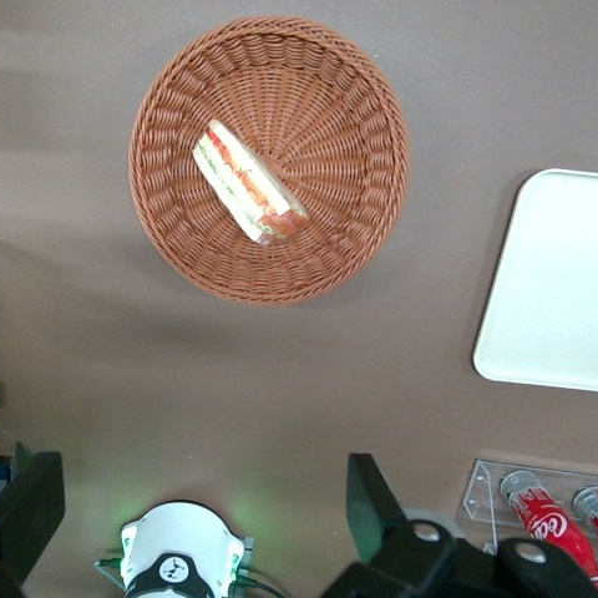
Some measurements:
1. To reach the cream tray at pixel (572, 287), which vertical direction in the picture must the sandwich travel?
Down.
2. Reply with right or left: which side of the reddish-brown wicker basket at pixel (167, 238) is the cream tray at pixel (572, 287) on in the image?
Right.
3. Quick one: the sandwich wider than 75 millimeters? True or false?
False.
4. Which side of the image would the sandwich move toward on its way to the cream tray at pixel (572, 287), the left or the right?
Right.
